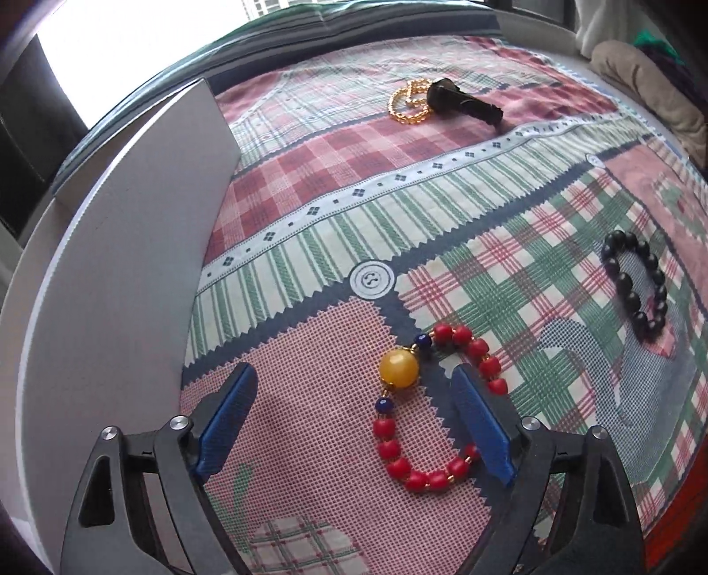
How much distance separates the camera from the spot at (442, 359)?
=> Estimated at 11.9 cm.
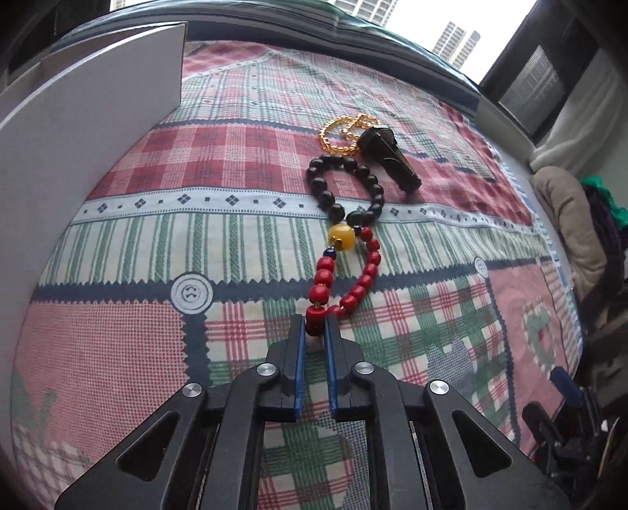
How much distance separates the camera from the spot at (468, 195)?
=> Estimated at 25.4 cm.
